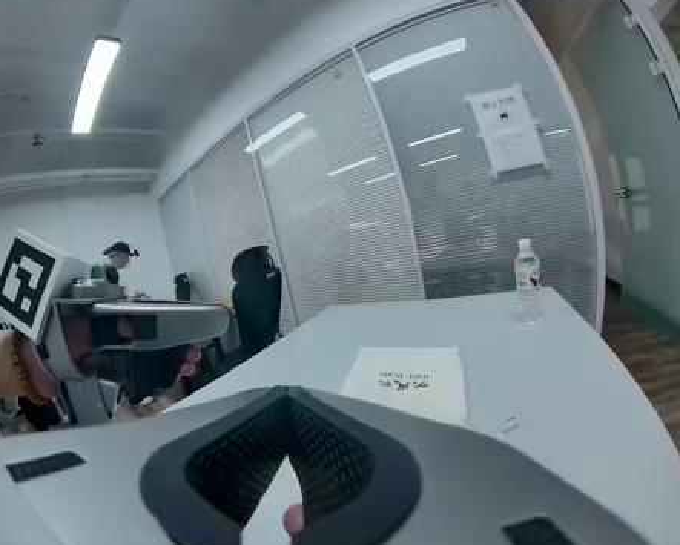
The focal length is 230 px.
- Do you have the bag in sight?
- yes
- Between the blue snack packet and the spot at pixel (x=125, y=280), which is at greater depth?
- I can't see the blue snack packet here.
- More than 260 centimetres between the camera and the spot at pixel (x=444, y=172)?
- no
